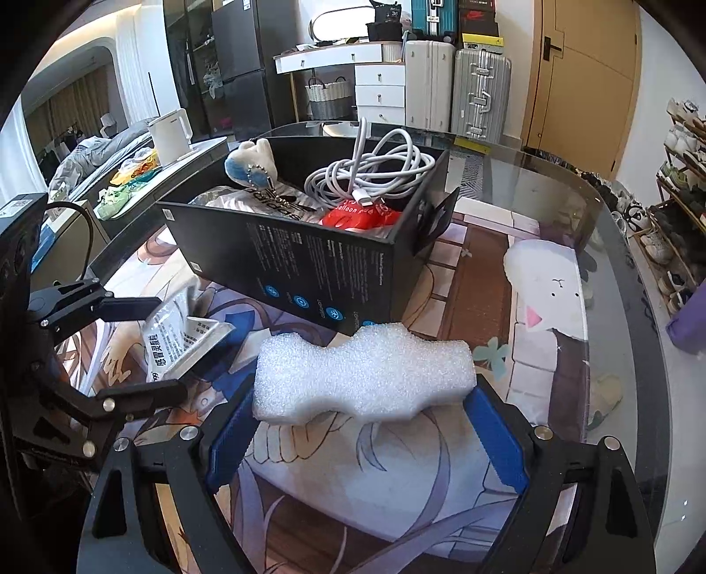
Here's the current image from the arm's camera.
red packet in view: YES
the white foam block near <366, 375> distance from lens: 3.9 inches
pixel <140, 337>–pixel <343, 388> distance: 8.1 inches
